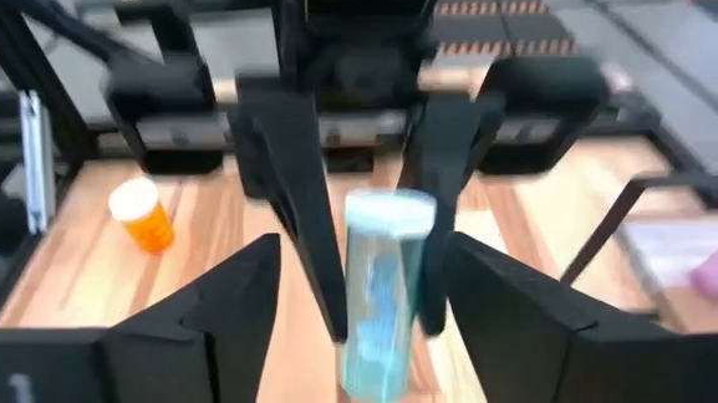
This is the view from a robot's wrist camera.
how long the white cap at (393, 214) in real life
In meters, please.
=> Approximately 0.025 meters.
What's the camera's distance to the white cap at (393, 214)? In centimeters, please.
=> Approximately 10.8 centimeters.
